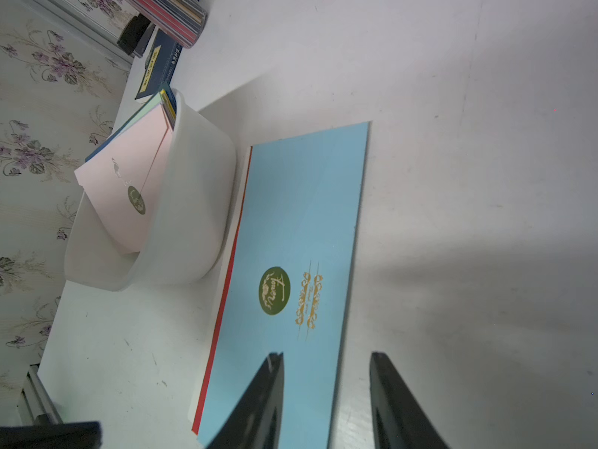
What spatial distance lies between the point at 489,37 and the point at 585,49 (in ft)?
0.139

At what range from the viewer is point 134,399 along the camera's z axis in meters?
0.277

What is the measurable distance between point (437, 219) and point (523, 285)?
4.4 cm

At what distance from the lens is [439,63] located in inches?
5.62

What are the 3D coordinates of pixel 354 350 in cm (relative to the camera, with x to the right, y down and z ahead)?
(3.1, 6.5, 13.8)

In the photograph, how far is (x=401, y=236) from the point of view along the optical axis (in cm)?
13.5

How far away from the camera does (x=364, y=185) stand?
0.516ft

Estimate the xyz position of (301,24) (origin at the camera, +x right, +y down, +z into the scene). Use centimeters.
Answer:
(0.3, -18.2, 24.6)

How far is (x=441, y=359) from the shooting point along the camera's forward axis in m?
0.111

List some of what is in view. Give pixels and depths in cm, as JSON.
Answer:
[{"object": "wall", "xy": [31, 105], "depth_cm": 61.1}]

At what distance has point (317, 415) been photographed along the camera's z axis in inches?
5.64

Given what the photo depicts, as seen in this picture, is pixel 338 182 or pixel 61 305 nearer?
pixel 338 182

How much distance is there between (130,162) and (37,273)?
1.865 ft

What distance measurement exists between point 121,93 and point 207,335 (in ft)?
2.553

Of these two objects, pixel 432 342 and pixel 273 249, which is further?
pixel 273 249

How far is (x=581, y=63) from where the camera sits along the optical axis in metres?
0.100

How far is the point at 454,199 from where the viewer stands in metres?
0.121

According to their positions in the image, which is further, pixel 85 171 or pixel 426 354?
pixel 85 171
